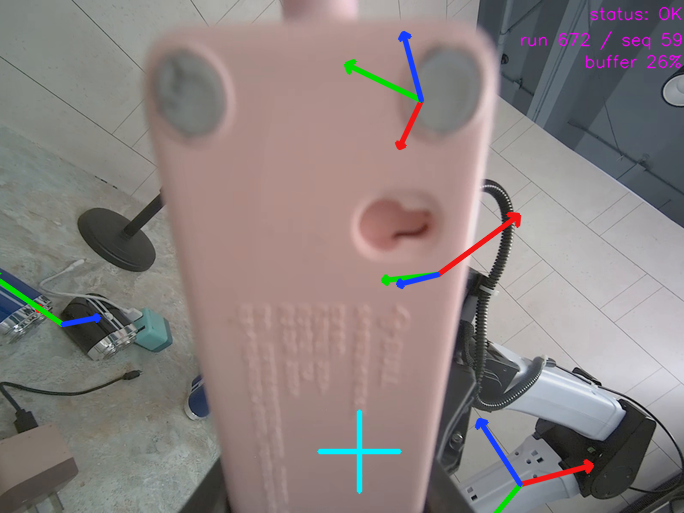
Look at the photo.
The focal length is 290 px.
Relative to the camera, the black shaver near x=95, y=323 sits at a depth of 30cm.
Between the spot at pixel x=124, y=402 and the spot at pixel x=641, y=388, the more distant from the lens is the spot at pixel x=641, y=388.
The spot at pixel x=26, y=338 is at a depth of 26cm.
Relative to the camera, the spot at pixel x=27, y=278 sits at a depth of 29cm.
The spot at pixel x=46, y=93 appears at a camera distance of 43cm.
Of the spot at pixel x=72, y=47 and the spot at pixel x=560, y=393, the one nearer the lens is the spot at pixel x=560, y=393.
